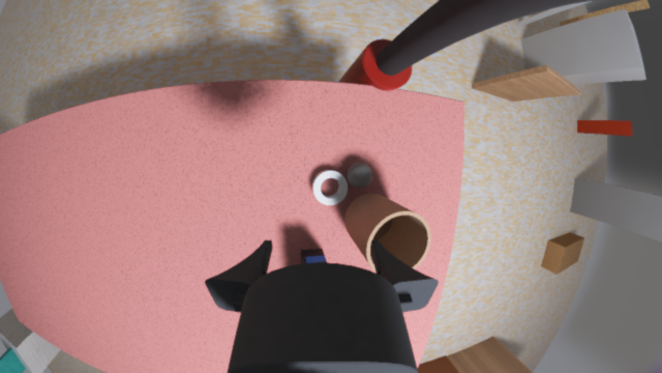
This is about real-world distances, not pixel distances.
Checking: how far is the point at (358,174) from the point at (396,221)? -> About 112 mm.
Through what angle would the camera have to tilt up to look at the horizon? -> About 76°.
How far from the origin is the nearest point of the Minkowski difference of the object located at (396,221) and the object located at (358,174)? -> About 17 mm.
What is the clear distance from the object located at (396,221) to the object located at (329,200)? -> About 21 mm.
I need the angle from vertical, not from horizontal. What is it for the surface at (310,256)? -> About 0°.
